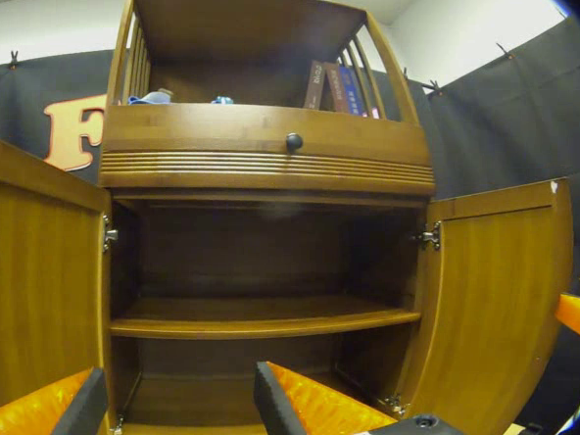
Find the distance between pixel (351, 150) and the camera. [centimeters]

49.3 centimeters

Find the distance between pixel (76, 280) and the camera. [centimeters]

28.6 centimeters

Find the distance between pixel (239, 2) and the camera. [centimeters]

58.0 centimeters

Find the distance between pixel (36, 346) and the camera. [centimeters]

18.8 centimeters

